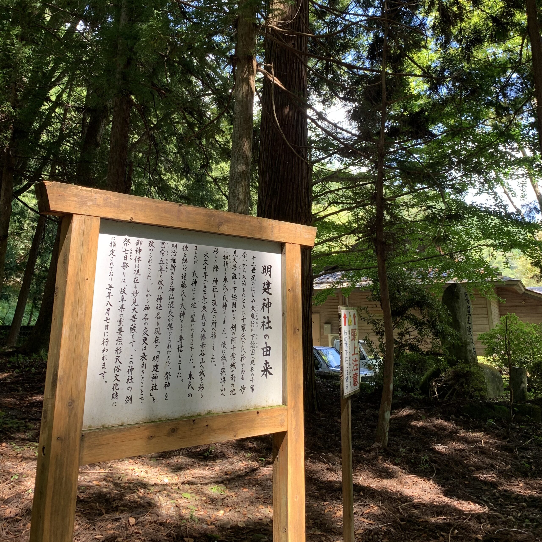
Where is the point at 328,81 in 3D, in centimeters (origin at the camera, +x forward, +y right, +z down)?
(525, 73, -242)

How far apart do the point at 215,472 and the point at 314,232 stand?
2.88 meters

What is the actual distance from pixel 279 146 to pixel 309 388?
11.5 ft

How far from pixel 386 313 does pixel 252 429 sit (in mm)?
3057

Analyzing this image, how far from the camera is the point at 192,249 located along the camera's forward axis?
227 cm

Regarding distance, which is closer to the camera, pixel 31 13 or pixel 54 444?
pixel 54 444

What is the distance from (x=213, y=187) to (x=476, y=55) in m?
6.29

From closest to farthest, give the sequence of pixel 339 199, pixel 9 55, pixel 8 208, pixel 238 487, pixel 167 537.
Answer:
pixel 167 537 < pixel 238 487 < pixel 9 55 < pixel 8 208 < pixel 339 199

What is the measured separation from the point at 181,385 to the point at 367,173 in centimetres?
645

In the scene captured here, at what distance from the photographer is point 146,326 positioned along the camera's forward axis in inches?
79.8

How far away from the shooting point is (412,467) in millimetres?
4656

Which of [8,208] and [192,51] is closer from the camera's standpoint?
[192,51]

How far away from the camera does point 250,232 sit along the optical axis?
2.45 meters

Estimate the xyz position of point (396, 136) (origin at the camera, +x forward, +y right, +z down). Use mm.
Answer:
(5898, 1803, -1930)

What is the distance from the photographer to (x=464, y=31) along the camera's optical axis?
659 centimetres

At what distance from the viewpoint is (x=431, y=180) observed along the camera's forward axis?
6.37 meters

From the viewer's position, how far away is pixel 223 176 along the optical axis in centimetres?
911

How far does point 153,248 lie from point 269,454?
11.5 ft

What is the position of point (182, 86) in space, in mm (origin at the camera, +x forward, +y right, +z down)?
(7738, -1669, -3463)

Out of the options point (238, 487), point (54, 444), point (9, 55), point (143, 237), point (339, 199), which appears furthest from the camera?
point (339, 199)

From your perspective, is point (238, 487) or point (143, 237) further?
point (238, 487)

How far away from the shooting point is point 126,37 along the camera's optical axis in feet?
17.6

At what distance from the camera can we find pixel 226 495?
374 cm
